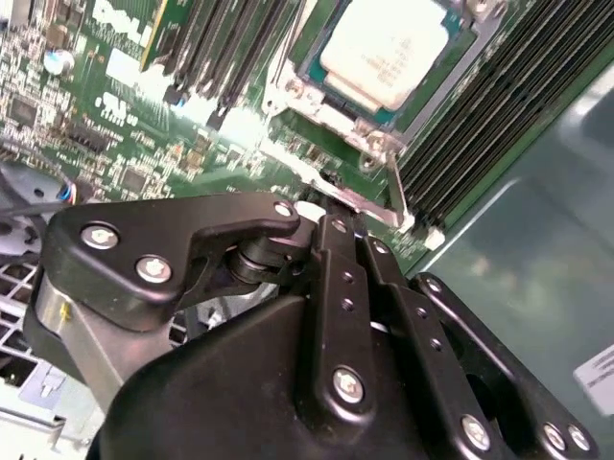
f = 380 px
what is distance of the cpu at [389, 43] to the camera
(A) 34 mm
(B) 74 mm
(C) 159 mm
C
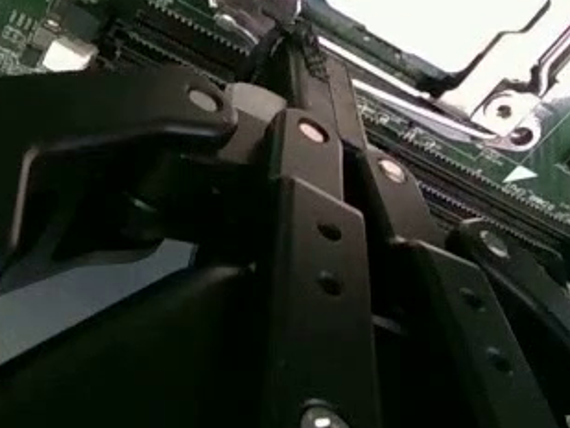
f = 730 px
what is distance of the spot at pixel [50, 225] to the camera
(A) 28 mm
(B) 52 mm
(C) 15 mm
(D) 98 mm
D
